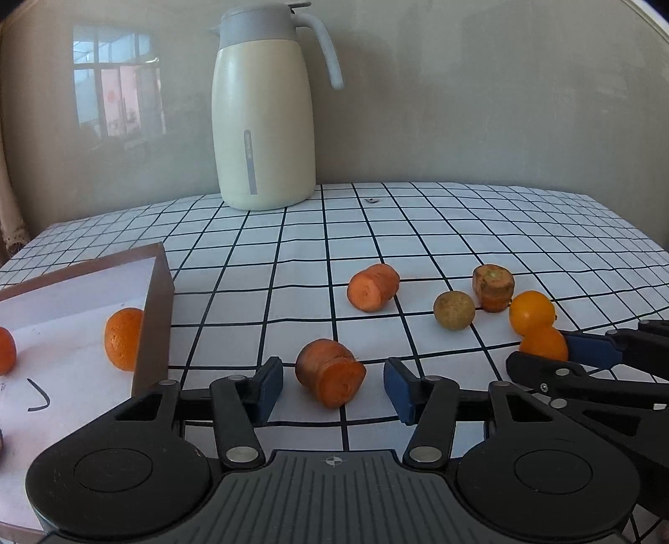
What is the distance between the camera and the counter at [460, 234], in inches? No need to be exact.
12
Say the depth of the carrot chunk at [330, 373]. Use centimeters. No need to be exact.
14
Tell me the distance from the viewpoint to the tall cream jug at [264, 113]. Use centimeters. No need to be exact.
31
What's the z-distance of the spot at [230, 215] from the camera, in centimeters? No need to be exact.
37
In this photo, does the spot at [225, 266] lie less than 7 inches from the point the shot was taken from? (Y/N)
N
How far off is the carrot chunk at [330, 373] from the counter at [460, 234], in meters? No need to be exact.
0.24
